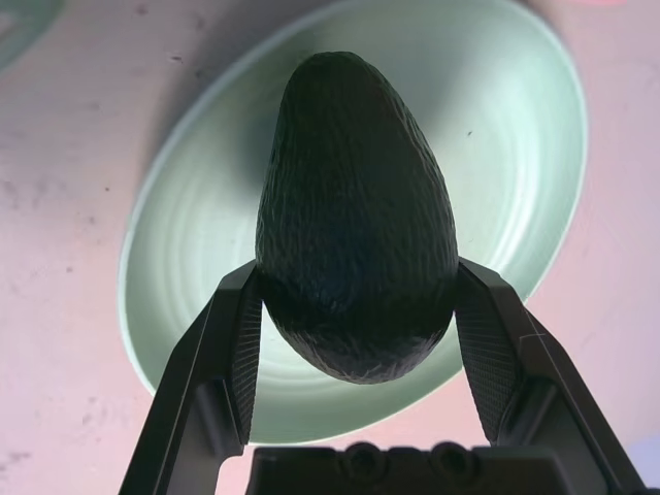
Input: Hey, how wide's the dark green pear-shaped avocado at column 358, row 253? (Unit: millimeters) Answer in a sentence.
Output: A gripper closing on the dark green pear-shaped avocado at column 358, row 253 needs an opening of about 50 millimeters.
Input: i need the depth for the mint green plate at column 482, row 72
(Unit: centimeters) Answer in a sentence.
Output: In this image, the depth of the mint green plate at column 482, row 72 is roughly 14 centimeters.
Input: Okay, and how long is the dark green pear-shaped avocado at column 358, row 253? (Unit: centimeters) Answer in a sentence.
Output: In real life, the dark green pear-shaped avocado at column 358, row 253 is about 8 centimeters long.
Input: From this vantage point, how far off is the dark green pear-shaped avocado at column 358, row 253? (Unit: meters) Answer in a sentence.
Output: The dark green pear-shaped avocado at column 358, row 253 is at a depth of 0.09 meters.
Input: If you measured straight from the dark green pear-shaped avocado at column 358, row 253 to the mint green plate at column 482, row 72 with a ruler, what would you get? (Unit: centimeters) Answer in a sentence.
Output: Between the dark green pear-shaped avocado at column 358, row 253 and the mint green plate at column 482, row 72, the distance is 9 centimeters.
